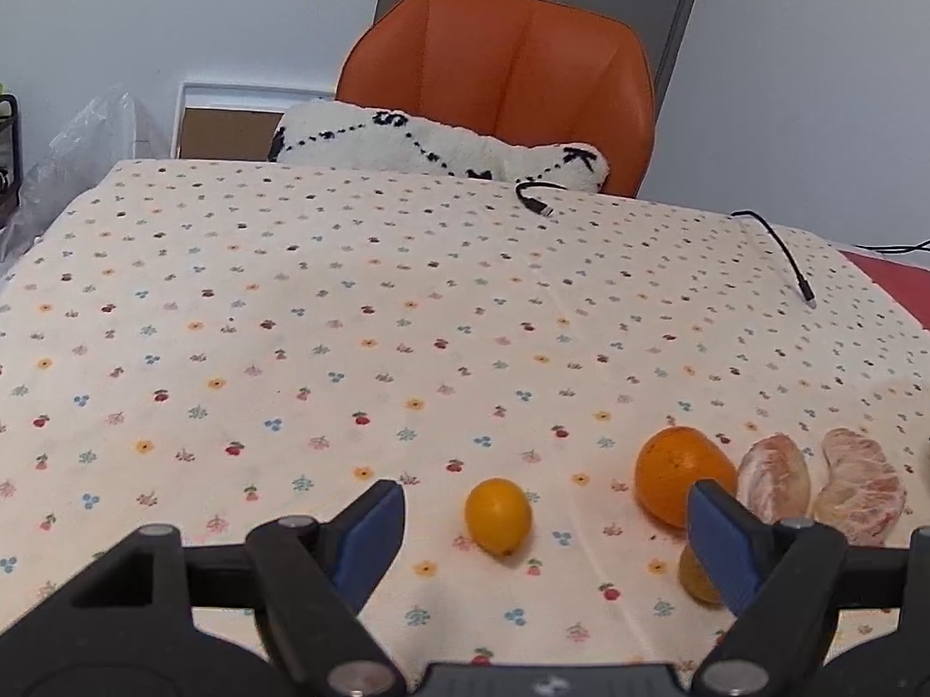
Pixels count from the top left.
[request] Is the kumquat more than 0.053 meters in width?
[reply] No
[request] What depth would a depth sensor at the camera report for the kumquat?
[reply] 0.214 meters
